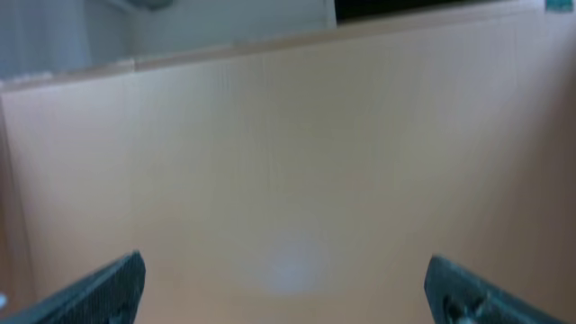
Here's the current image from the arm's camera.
Question: At what distance from the camera does pixel x=164, y=168 appear? Tell me briefly.
Answer: Roughly 74 cm.

Question: I'd like the distance from the camera to pixel x=521, y=190. Tell me briefly.
Answer: Roughly 57 cm.

Question: What is the depth value of pixel x=130, y=120? Tell me briefly.
Answer: 74 cm.

Question: What's the depth to pixel x=558, y=106? Tell me briefly.
Answer: I'd estimate 53 cm.

Question: Find the real distance, not the image one, between pixel x=187, y=169 and pixel x=130, y=120. Tell me briefly.
Answer: Best guess: 20 cm.

Question: Compute the depth of pixel x=340, y=247 in camera coordinates. Tell me briefly.
Answer: Roughly 67 cm from the viewpoint.

